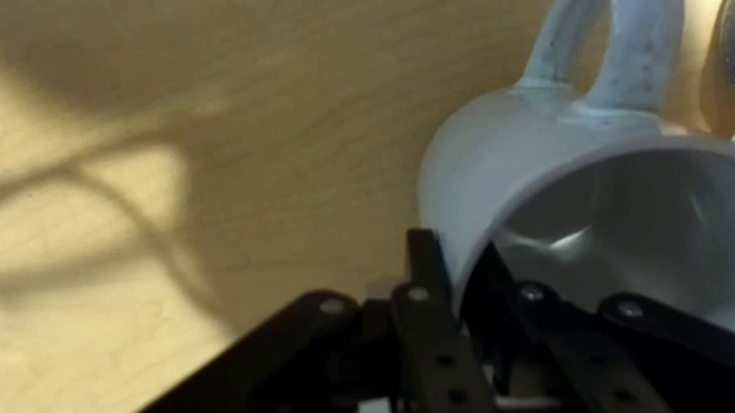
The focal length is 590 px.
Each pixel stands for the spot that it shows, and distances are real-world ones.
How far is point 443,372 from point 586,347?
27mm

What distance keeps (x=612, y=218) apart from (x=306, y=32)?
0.462 feet

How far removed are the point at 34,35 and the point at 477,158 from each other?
7.94 inches

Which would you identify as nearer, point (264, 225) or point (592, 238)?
point (592, 238)

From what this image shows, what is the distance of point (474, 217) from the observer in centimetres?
14.5

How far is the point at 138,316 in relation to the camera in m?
0.290

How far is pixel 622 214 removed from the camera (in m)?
0.223

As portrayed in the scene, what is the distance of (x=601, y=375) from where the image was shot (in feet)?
0.314

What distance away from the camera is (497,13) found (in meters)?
0.240

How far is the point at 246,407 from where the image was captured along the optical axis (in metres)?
0.092

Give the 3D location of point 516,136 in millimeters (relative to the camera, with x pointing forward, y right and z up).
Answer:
(154, 38, 18)

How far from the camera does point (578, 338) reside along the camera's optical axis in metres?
0.106

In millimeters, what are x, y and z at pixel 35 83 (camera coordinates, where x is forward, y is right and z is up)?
(253, -146, 54)

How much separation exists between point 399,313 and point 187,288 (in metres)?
0.189

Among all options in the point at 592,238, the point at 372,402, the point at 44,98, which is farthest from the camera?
the point at 44,98

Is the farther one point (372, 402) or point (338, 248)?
point (338, 248)

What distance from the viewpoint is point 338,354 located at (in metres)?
0.115

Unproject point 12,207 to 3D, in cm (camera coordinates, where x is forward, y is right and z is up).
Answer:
(27.2, -16.8, 0.0)

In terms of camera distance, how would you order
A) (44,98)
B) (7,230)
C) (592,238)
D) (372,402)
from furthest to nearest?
(7,230) → (44,98) → (592,238) → (372,402)

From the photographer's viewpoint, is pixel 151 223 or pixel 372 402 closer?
pixel 372 402

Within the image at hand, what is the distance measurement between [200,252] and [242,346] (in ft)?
0.590

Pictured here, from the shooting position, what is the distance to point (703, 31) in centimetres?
24.1

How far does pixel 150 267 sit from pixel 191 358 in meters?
0.053
